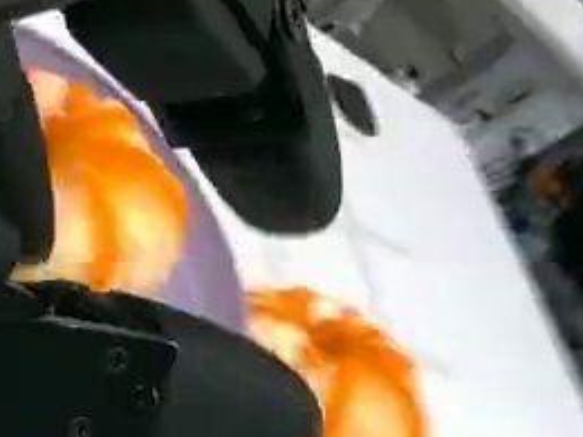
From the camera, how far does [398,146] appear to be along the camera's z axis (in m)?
0.731

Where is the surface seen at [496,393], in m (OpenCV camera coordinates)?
(0.132, 0.115, 0.604)

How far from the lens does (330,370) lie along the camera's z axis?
1.255 ft

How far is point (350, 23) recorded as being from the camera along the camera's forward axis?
109.1cm

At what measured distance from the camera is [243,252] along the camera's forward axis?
0.461 meters

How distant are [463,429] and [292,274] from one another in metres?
0.145

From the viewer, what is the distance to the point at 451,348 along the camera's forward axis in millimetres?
588

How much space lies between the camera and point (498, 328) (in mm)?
671

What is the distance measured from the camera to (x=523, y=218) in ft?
9.442

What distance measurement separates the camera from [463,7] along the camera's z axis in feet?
10.750

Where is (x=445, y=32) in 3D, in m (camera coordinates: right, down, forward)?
(0.557, -0.690, 3.334)

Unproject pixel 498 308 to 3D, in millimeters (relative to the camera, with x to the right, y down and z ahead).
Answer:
(155, 68, 696)

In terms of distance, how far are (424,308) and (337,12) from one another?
0.569m

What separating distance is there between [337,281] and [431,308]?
0.350 feet

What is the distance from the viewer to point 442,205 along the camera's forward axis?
734 millimetres
